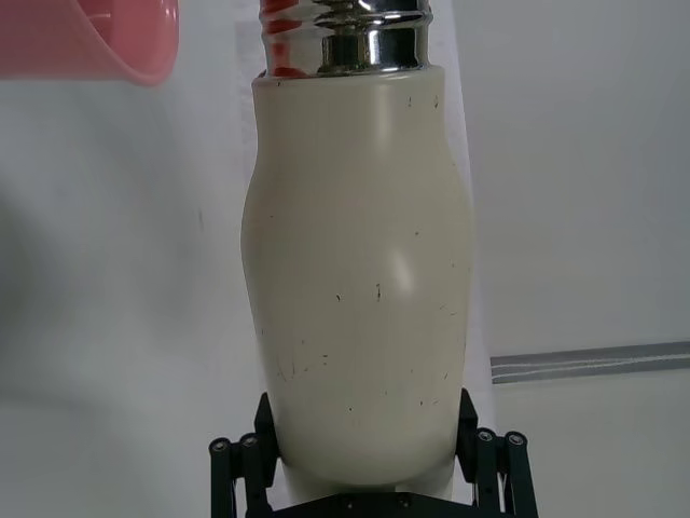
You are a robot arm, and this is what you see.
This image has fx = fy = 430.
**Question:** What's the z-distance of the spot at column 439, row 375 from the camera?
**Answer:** The camera is 133mm from the spot at column 439, row 375.

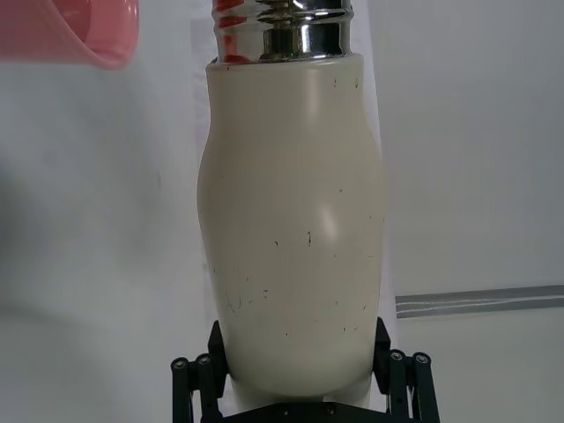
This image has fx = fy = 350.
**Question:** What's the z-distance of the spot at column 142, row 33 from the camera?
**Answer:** The camera is 353mm from the spot at column 142, row 33.

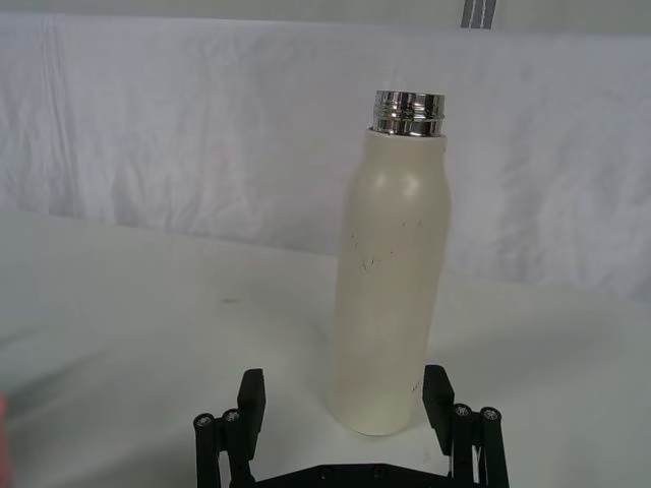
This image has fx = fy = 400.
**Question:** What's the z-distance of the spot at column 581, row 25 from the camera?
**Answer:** The camera is 615mm from the spot at column 581, row 25.

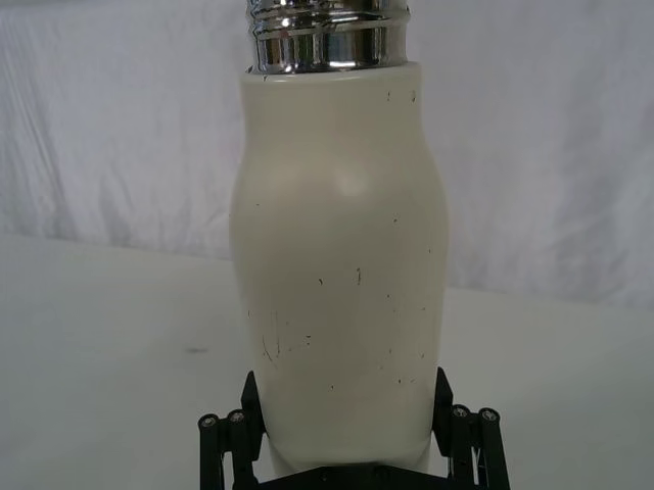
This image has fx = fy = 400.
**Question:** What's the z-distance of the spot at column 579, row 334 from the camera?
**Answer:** The camera is 362mm from the spot at column 579, row 334.

